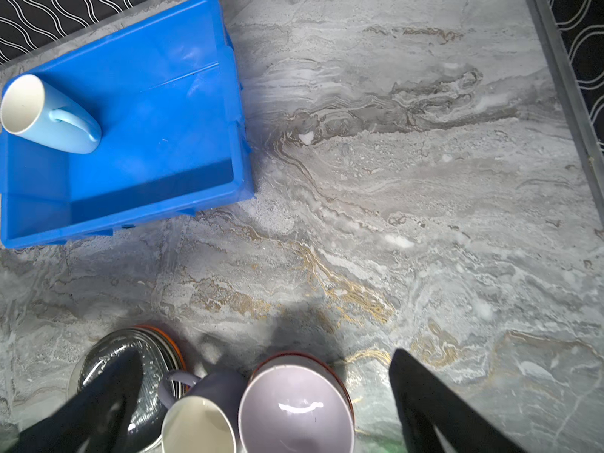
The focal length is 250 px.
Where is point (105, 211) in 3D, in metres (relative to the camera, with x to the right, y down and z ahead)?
(-0.332, -0.023, 0.382)

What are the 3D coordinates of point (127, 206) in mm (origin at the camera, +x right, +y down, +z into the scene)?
(-288, -30, 379)

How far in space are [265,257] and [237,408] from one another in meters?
0.17

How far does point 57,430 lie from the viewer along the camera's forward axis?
2.10 inches

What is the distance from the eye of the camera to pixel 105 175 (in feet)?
1.27

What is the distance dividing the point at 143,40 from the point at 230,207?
0.808ft

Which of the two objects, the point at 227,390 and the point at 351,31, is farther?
the point at 351,31

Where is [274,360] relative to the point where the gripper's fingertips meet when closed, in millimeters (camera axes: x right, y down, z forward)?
(-16, 87, 180)

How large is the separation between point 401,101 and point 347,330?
0.29m

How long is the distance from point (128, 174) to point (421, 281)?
45.8 centimetres

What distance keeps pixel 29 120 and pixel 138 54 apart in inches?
7.32

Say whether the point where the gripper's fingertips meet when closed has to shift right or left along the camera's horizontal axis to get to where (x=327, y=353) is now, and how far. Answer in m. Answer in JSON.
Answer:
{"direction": "right", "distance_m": 0.045}

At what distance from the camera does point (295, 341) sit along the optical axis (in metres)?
0.34

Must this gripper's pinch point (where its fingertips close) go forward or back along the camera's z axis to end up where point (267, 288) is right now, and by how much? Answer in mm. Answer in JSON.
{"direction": "forward", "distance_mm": 258}

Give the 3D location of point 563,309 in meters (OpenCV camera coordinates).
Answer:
(0.275, 0.083, 0.319)

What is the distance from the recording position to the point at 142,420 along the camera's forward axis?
1.055ft

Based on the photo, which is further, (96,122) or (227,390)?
(96,122)

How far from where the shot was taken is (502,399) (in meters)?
0.32

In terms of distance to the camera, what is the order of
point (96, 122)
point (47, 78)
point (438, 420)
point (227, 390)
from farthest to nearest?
point (96, 122) → point (47, 78) → point (227, 390) → point (438, 420)

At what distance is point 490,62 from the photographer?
13.81 inches

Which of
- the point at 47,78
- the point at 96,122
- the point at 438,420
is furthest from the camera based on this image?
the point at 96,122

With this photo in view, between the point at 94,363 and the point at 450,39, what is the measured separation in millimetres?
635

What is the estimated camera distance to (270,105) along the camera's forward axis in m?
0.38

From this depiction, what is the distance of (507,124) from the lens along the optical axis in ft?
1.12

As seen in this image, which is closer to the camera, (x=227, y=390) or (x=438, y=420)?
(x=438, y=420)

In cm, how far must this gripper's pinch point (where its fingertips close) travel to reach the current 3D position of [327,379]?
18.7

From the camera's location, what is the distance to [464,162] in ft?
1.12
